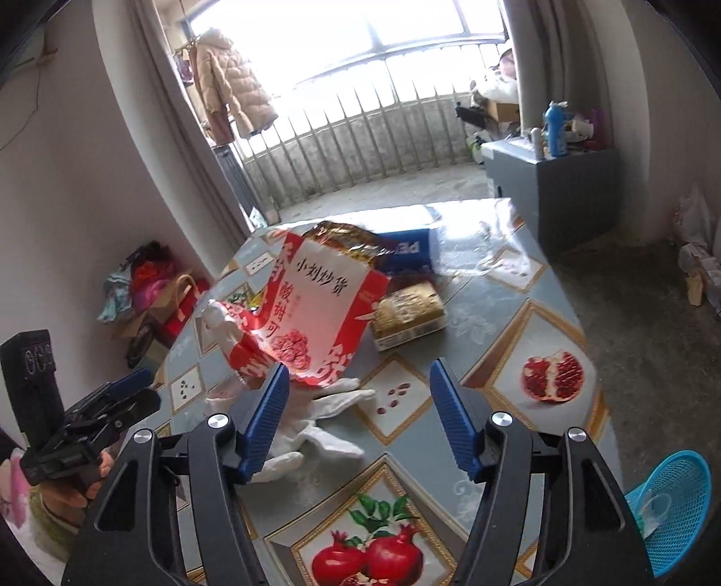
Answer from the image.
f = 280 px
what is distance of the tan printed packet at column 408, row 318 to the camera
Reply in plain English.
Roughly 25.6 cm from the viewpoint.

I'd like the distance from the camera to pixel column 412, row 69. Reply in plain English.
Roughly 155.9 cm from the viewpoint.

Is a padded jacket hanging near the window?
Yes, a padded jacket is hanging near the window.

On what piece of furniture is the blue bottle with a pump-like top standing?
The blue bottle is standing on the grey cabinet near the window.

How much distance separates the camera from pixel column 367, row 82? Reply in plain English.
I'd estimate 168.4 cm.

Find the depth of pixel column 358, row 382. Reply in plain English.
Estimated at 25.1 cm.

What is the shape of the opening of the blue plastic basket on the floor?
The opening of the basket is round.

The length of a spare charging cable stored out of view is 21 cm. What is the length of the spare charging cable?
21 cm

